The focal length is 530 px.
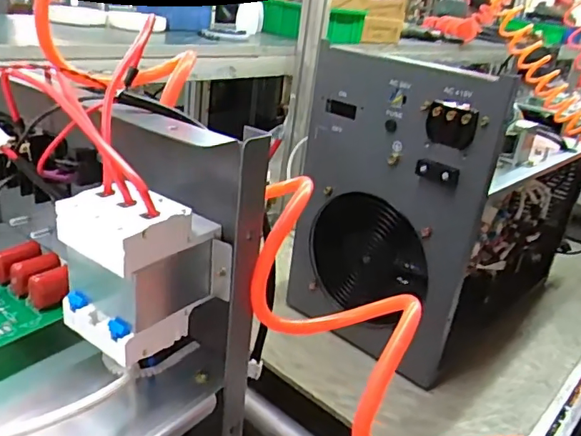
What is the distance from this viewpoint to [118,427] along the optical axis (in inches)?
11.18

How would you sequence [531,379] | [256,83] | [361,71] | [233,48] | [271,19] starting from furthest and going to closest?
[256,83] > [271,19] > [233,48] > [531,379] > [361,71]

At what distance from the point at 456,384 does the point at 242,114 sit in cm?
117.5

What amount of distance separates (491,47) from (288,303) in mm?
1093

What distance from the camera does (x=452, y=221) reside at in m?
0.665

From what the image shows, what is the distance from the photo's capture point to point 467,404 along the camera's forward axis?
748mm

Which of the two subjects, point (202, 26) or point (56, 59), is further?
point (202, 26)

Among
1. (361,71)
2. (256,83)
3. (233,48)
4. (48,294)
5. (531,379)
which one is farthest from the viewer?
(256,83)

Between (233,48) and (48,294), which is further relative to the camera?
(233,48)

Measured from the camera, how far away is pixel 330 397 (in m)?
0.725

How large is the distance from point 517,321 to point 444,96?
517 mm

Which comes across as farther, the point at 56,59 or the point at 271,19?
the point at 271,19

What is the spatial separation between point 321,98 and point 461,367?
44.2cm

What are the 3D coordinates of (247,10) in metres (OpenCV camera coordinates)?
(-0.091, -0.441, 1.123)

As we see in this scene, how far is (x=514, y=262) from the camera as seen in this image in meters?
0.997

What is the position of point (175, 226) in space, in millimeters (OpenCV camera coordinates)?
(-56, 4, 258)

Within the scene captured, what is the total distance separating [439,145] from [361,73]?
14.7 cm

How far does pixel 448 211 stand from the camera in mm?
668

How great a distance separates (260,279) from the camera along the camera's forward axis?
0.906 feet

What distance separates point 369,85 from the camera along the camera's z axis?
2.345 feet

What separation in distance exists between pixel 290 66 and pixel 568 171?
1.885 feet

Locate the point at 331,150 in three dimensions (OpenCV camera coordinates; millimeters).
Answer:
(61, -99, 778)

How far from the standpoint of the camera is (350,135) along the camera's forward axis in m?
0.752
